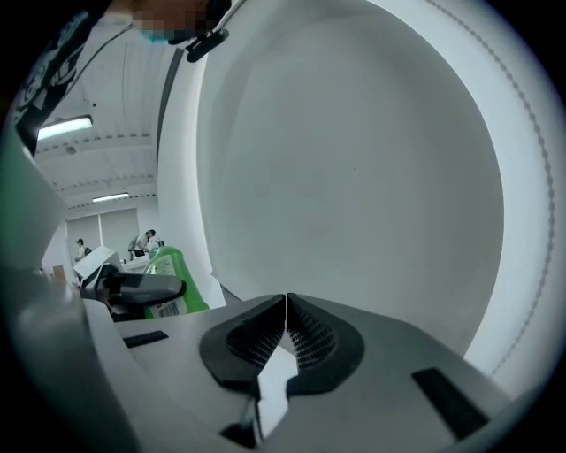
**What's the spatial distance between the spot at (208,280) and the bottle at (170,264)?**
around 50 centimeters

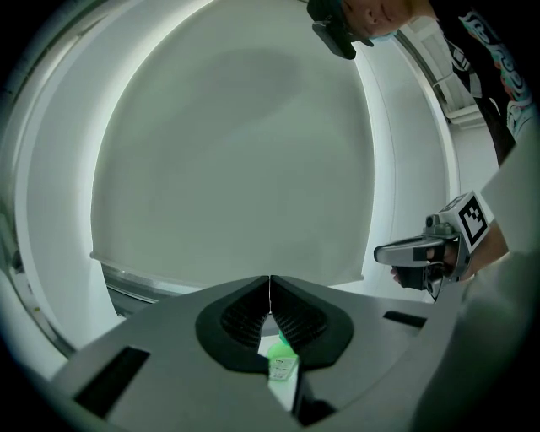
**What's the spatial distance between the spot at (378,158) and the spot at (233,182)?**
around 42 centimeters

